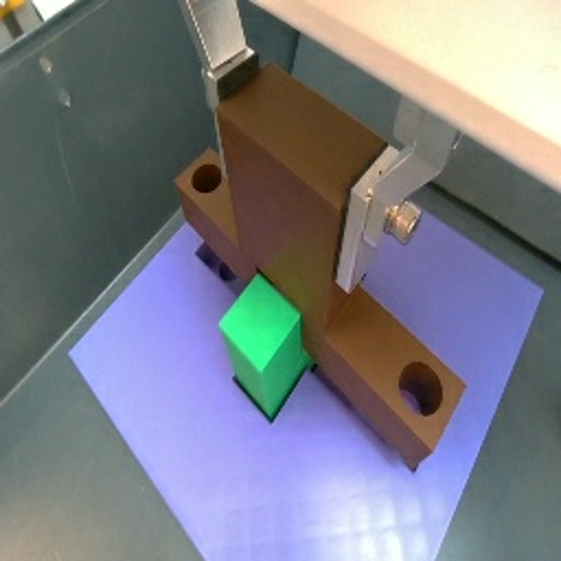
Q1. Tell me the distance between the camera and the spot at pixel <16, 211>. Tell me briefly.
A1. Around 0.252 metres.

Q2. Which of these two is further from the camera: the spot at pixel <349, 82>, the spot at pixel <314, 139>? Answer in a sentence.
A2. That would be the spot at pixel <349, 82>.

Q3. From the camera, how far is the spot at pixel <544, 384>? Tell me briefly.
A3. Approximately 0.256 metres.

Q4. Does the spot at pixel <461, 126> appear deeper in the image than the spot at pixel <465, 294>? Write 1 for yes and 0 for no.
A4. 0

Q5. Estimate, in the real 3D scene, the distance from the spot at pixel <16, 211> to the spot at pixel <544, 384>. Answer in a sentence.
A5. The distance is about 0.408 metres.

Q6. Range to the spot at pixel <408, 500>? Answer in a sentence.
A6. It's about 0.183 metres away.

